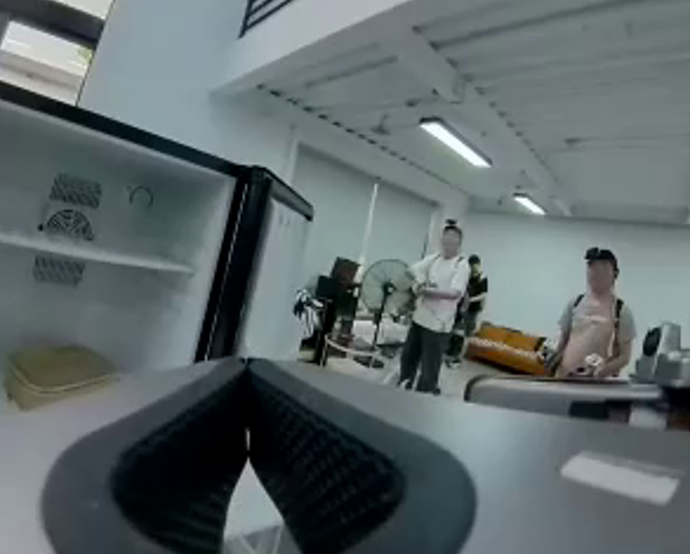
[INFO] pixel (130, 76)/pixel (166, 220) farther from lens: Pixel (130, 76).
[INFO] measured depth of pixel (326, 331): 4.3 m.
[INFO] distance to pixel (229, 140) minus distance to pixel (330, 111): -0.5 m.
